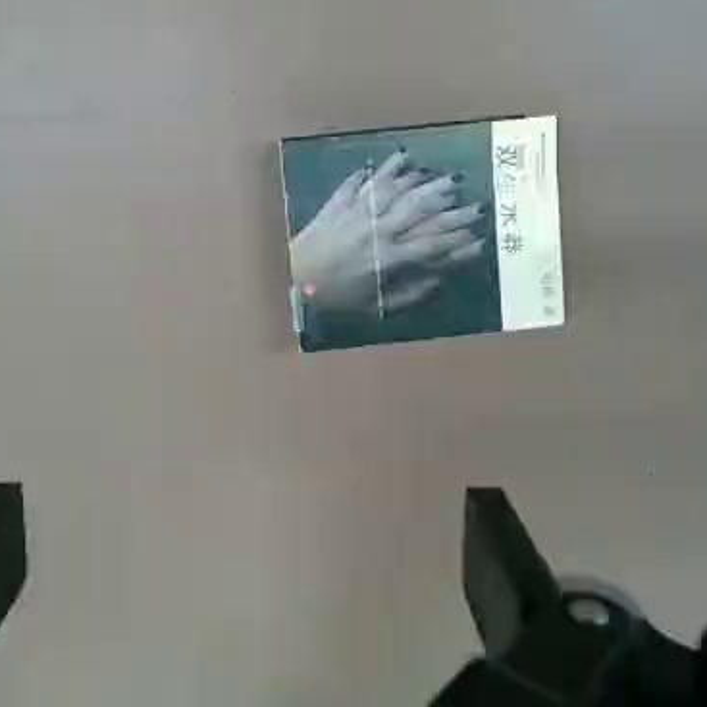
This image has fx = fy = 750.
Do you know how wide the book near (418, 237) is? Somewhere near 20.9 cm.
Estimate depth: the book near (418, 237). Maybe 57.5 cm.
